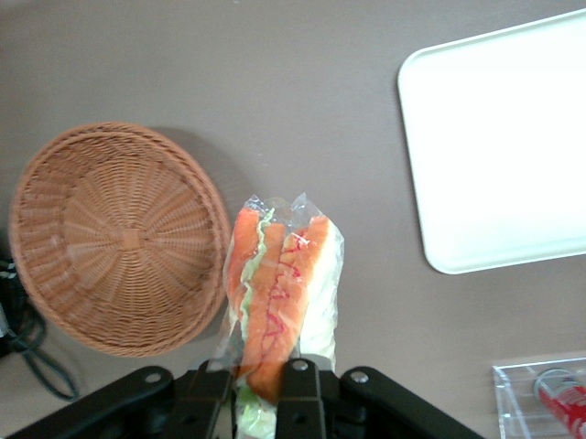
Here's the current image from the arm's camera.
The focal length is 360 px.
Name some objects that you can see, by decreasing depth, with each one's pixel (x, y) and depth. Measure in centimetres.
round brown wicker basket: [119, 237], 47.0 cm
red soda can: [559, 390], 42.3 cm
white rectangular tray: [494, 122], 40.6 cm

